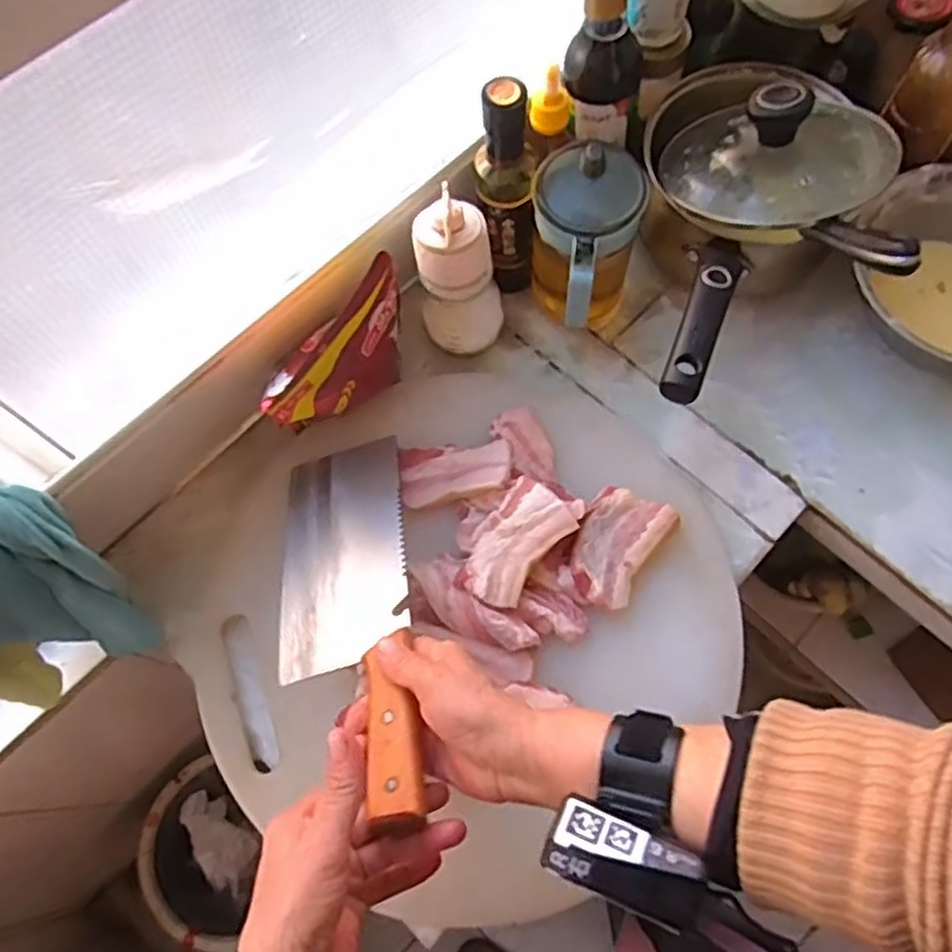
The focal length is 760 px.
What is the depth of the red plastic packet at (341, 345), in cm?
58.7
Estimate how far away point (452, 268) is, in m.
0.598
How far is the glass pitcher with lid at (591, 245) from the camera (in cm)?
64.9
